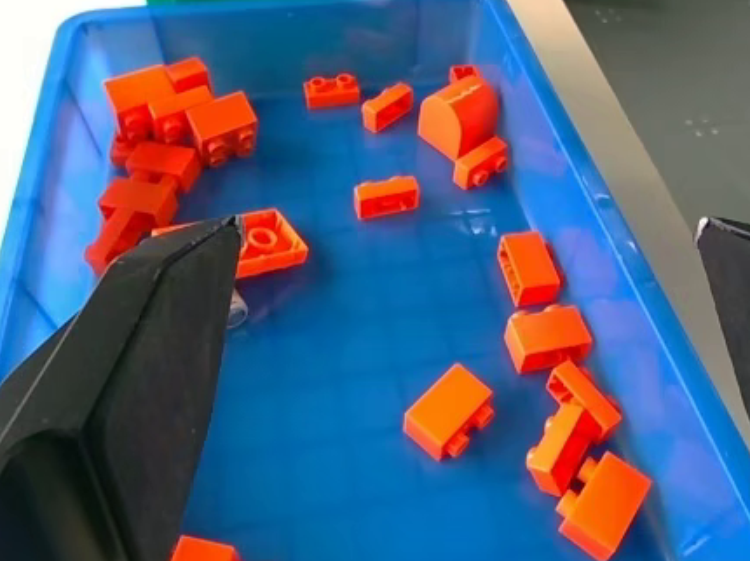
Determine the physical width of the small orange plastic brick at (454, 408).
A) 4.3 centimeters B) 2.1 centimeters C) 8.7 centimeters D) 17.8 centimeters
B)
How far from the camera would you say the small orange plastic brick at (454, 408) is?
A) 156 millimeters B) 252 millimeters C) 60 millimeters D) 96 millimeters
B)
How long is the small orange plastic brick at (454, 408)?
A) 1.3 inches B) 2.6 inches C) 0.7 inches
A)
